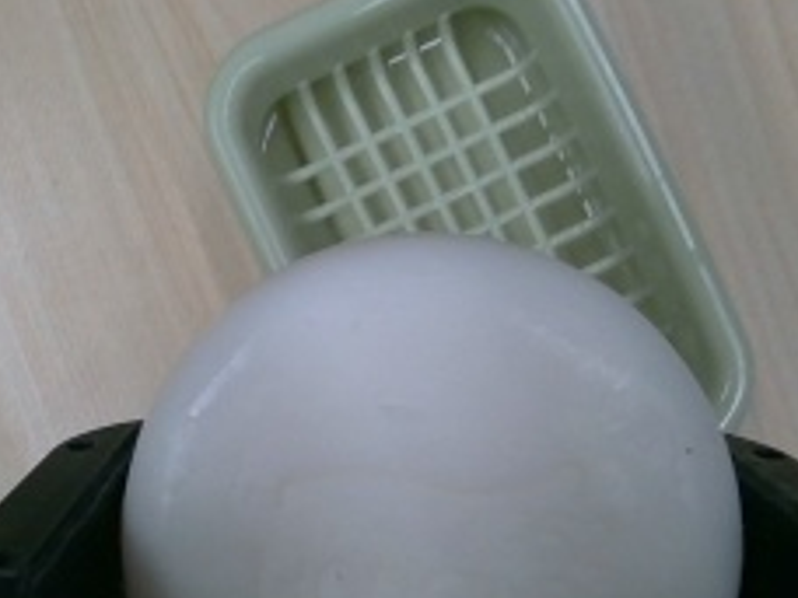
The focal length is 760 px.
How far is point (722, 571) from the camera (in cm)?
6.9
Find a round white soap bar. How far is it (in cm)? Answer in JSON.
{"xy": [432, 498], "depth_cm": 6.5}
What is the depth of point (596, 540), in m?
0.065
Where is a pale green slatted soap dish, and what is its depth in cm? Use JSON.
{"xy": [421, 110], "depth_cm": 17.5}
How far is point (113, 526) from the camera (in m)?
0.080
